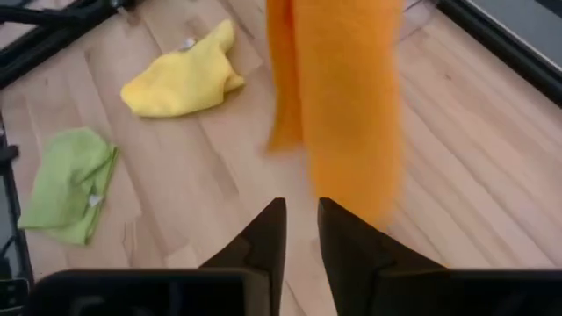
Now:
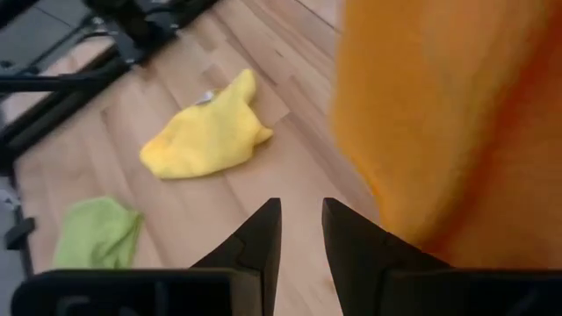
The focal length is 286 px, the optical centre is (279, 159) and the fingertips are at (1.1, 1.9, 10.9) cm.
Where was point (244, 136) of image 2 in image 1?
[218, 82]
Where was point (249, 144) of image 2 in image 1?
[221, 89]
